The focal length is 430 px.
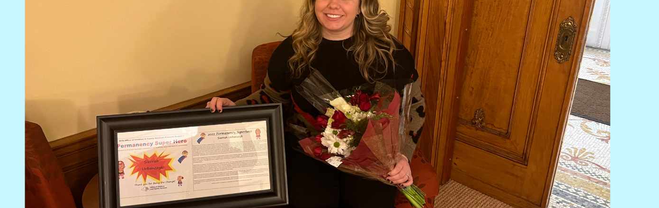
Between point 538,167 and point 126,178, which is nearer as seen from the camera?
point 126,178

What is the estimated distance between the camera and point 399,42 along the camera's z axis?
1920 mm

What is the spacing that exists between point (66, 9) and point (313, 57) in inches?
36.9

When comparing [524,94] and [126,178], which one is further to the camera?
[524,94]

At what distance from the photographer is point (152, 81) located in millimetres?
1854

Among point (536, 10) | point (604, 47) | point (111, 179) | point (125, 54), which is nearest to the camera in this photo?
point (111, 179)

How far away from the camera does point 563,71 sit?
2068 millimetres

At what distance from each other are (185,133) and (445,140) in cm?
159

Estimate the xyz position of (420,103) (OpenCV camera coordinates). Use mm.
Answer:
(387, -3, 1843)

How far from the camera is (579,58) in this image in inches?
78.1

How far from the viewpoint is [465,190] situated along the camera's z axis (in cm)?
270

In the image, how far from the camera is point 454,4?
2.16 m

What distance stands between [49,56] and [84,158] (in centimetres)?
45

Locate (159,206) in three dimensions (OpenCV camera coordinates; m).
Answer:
(-0.59, 0.36, 1.48)

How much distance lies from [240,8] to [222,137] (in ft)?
2.62

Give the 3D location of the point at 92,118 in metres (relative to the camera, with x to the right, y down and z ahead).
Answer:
(-0.95, 0.06, 1.71)

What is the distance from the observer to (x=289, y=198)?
166 cm

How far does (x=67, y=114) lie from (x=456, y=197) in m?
2.09

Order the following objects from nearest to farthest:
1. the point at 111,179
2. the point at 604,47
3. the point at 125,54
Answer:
the point at 111,179 < the point at 125,54 < the point at 604,47

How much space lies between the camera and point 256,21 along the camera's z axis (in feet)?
7.27

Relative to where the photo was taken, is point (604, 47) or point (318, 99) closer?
point (318, 99)

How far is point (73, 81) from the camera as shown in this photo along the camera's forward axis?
158cm

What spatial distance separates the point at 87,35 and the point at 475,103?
1.97m
